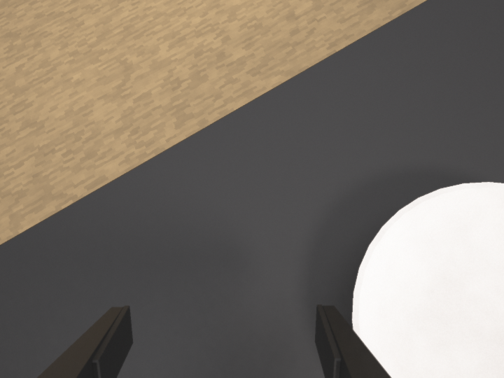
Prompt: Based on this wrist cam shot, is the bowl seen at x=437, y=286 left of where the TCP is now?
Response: No

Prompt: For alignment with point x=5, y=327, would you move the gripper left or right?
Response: Left

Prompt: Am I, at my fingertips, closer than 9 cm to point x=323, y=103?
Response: No

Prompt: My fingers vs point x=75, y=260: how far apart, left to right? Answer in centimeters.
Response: Left by 10.4 cm

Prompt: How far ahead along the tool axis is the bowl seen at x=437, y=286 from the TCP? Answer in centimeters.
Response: Approx. 5.2 cm

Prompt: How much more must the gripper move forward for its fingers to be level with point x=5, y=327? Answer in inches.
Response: Approx. 2.7 in

